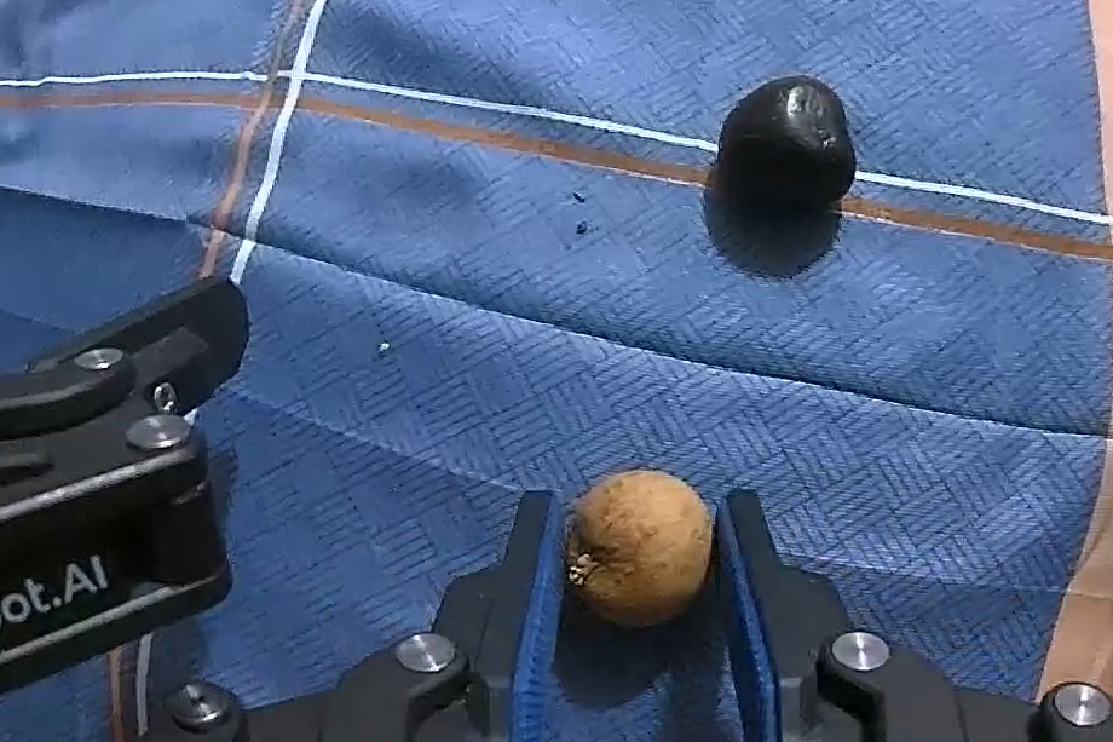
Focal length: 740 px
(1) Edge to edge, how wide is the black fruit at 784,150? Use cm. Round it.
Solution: 3
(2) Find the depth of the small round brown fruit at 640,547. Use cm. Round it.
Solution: 11
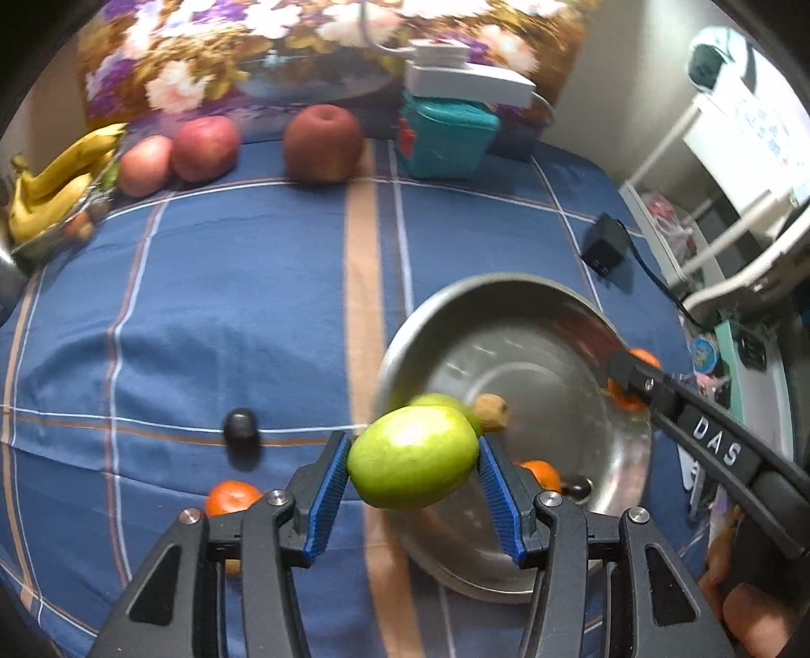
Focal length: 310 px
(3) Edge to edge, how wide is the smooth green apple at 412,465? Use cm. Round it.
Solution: 5
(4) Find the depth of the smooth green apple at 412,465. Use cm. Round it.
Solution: 10
